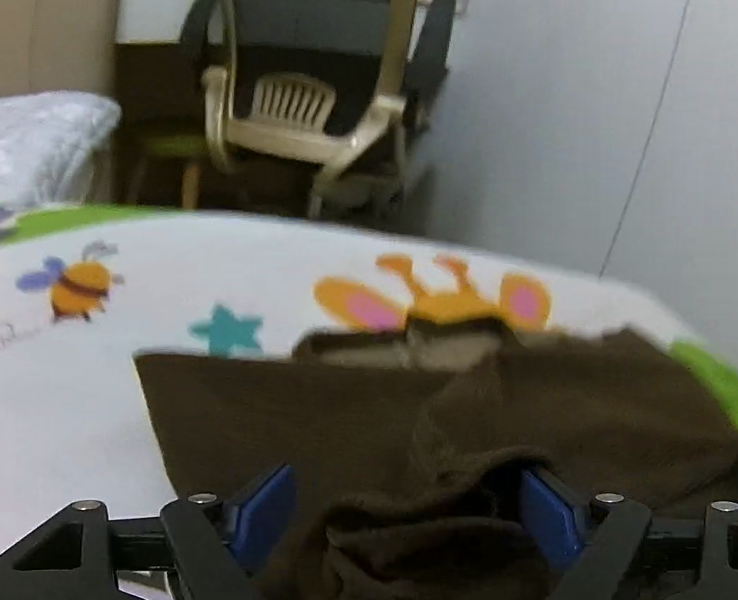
Q: Find the distance between the point at column 304, row 231 and the camera. I need it in millimeters. Digits only.
A: 400
Q: depth of the point at column 15, row 341
I need it in millimeters. Digits only.
A: 241
Q: Of the two, the point at column 459, row 28 and the point at column 96, row 91, which one is farther back?
A: point at column 459, row 28
Q: Checking: how far is the point at column 459, row 28 from the point at column 96, row 91 (millimeters)? Digits only.
A: 964
